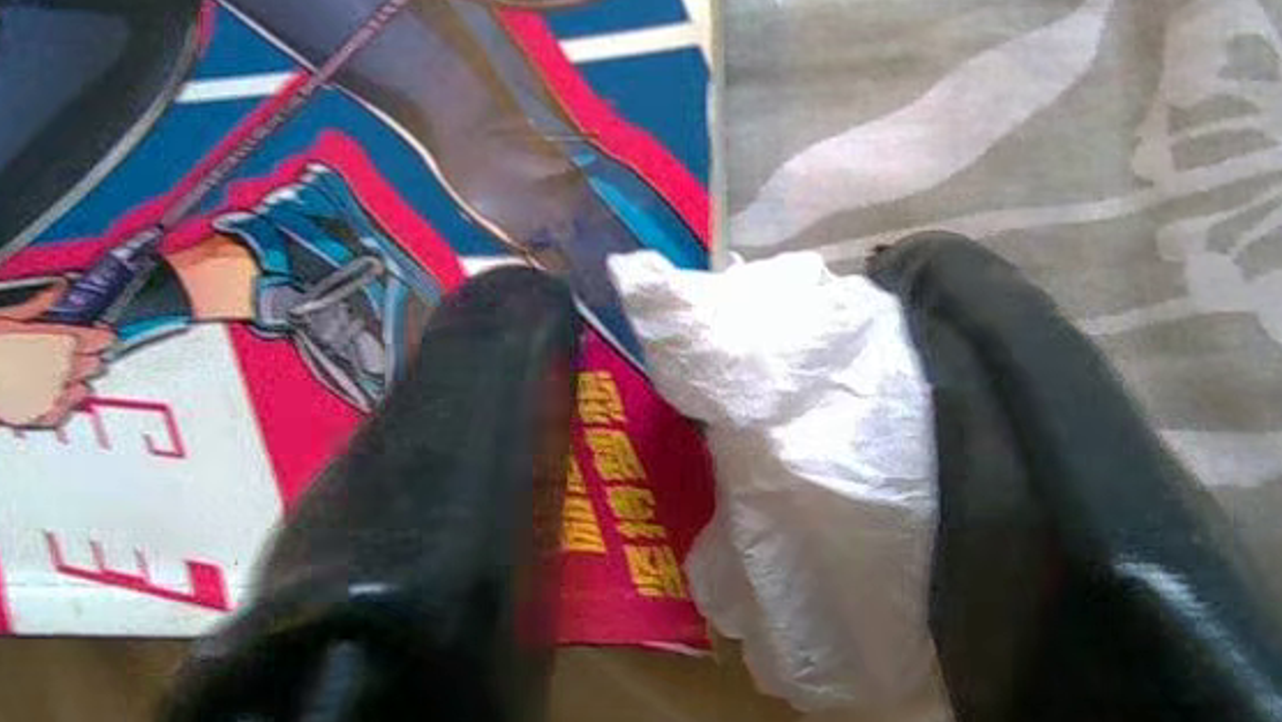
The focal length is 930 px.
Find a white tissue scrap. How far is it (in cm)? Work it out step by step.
Position in the image: (787, 354)
Edges: (752, 264), (865, 702)
Apparent span = sqrt((865 - 752)**2 + (702 - 264)**2) = 452 px
True span ~ 4.4 cm
Distance = focal length * true span / apparent span = 930 * 4.4 / 452 = 9.1 cm
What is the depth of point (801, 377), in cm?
8.3
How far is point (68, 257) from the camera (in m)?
0.114
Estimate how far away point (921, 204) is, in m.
0.109
